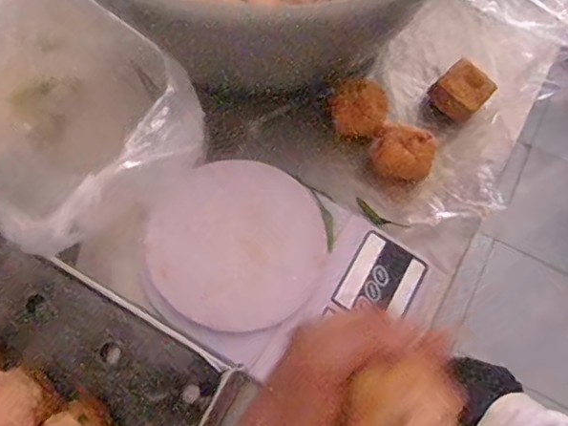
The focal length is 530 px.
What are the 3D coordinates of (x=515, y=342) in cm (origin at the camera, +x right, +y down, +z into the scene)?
(52.8, 29.6, 124.4)

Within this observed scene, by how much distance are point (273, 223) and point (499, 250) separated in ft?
3.467

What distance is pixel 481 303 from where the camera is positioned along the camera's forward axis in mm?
1272

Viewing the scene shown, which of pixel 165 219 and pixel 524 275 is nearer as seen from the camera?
pixel 165 219

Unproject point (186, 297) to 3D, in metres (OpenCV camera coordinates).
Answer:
(-0.072, 0.063, 0.389)

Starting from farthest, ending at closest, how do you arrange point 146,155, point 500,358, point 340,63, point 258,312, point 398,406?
point 500,358 > point 340,63 > point 258,312 > point 146,155 > point 398,406

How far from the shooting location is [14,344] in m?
0.364

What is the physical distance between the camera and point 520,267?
1.317m

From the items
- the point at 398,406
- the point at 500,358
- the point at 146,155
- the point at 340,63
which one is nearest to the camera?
the point at 398,406

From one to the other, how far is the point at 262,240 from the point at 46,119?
221mm

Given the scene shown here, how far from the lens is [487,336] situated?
1.236 metres

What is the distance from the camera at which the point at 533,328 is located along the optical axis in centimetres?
126.9

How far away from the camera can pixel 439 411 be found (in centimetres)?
20.7

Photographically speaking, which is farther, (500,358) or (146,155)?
(500,358)

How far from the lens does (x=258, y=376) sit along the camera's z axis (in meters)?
0.379

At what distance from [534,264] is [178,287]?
115.7cm

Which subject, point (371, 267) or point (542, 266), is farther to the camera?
point (542, 266)

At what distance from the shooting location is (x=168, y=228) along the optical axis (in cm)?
39.6

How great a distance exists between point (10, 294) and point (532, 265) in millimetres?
1233

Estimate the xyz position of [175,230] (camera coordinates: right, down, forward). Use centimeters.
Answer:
(-8.2, 1.3, 39.7)

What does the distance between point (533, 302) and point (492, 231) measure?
188mm

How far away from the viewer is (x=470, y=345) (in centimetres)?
121.8

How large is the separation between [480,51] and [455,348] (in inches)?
33.00
